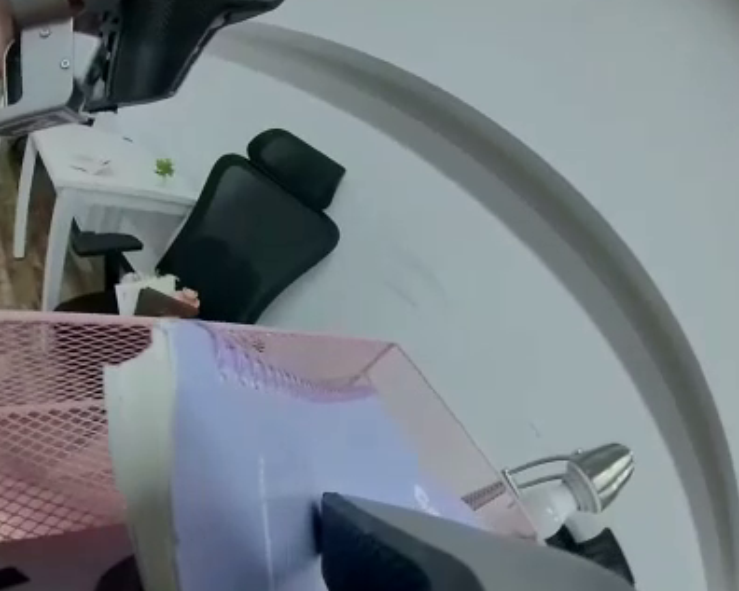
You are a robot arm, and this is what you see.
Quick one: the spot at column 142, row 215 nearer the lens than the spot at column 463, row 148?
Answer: no
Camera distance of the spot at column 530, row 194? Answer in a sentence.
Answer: Judging by eye, the spot at column 530, row 194 is 82.7 centimeters from the camera.
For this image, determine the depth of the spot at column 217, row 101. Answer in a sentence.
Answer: The spot at column 217, row 101 has a depth from the camera of 108.8 centimeters.
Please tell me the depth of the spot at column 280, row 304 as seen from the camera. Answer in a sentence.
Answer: Along the camera's viewing axis, the spot at column 280, row 304 is 102.2 centimeters out.
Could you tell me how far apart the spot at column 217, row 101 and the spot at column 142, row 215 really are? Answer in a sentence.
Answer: In the real scene, the spot at column 217, row 101 and the spot at column 142, row 215 are separated by 69.7 centimeters, point to point.
